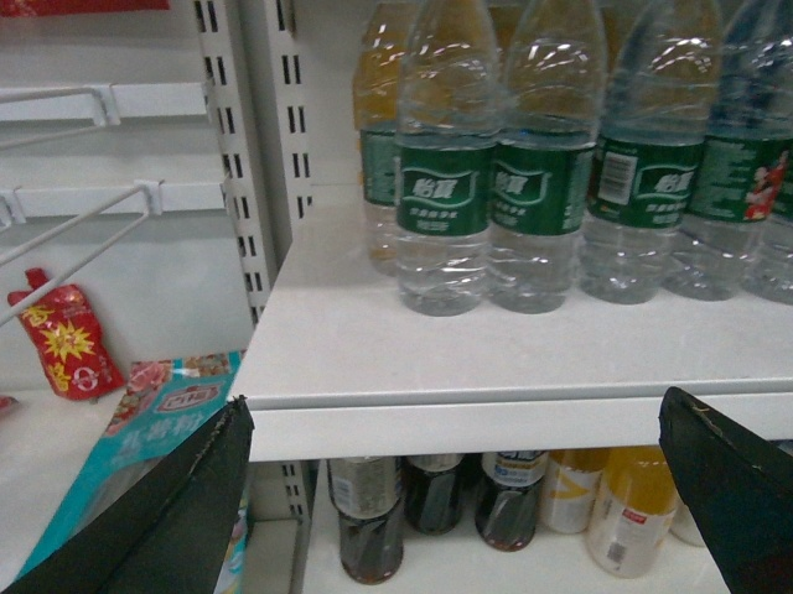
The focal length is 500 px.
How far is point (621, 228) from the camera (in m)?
0.34
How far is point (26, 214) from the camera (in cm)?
51.9
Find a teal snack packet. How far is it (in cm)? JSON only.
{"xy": [160, 420], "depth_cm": 55.1}
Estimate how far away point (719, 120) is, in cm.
30.9
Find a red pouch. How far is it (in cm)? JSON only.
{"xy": [61, 339], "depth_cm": 61.3}
